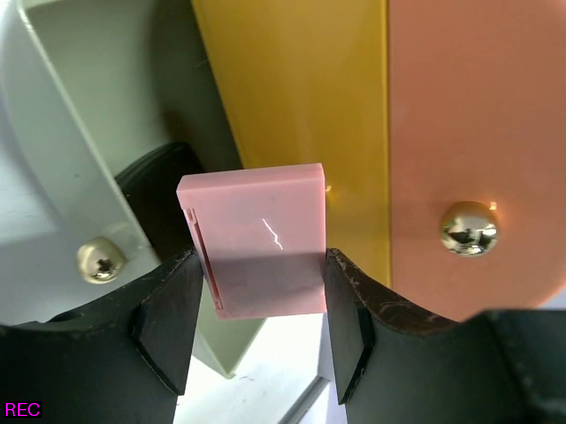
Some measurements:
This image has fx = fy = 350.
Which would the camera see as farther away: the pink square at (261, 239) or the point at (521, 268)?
The point at (521, 268)

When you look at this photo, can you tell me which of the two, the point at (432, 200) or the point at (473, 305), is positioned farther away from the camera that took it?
The point at (473, 305)

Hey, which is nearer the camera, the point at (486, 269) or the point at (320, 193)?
The point at (320, 193)

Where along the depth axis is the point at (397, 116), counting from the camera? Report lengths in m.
0.135 meters

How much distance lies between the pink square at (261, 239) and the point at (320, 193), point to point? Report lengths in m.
0.029 meters

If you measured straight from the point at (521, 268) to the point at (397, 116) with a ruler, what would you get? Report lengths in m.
0.091 meters

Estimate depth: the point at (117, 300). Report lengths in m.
0.087 meters

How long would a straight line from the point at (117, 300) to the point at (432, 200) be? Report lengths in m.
0.129 meters

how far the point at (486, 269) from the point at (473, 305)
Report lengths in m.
0.030 meters

